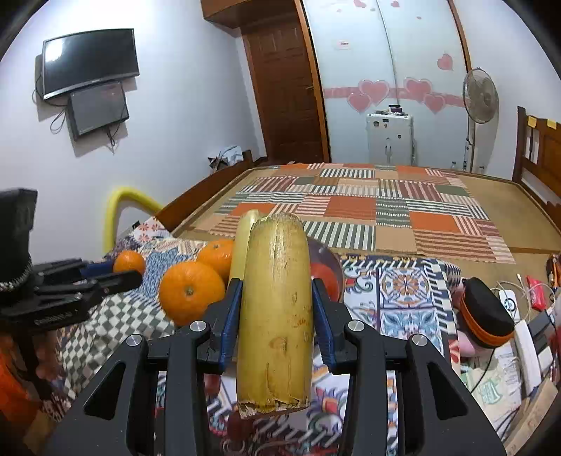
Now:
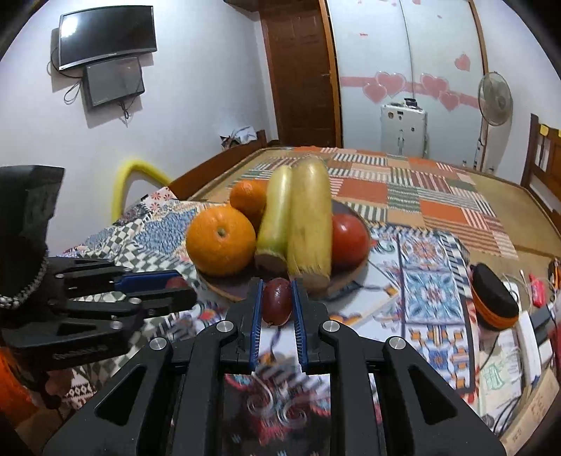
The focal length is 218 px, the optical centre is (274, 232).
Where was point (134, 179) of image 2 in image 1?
[124, 206]
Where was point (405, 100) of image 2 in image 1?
[390, 107]
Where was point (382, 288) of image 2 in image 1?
hidden
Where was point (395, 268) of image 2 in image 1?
[372, 310]
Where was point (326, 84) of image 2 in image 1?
[310, 97]
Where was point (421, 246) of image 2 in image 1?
[402, 280]
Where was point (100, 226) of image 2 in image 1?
[91, 257]
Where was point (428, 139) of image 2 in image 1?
[416, 144]
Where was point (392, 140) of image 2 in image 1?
[380, 149]
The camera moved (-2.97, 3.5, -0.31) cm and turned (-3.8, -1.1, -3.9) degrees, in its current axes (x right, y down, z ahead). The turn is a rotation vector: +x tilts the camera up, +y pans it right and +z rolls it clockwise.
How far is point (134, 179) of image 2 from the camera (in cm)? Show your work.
Match in image 1: (124, 206)
Lens distortion: too large to triangulate
Estimated depth ≈ 117.1 cm
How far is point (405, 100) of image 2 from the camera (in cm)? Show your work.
Match in image 1: (390, 107)
Lens distortion: too large to triangulate
Estimated depth ≈ 126.2 cm
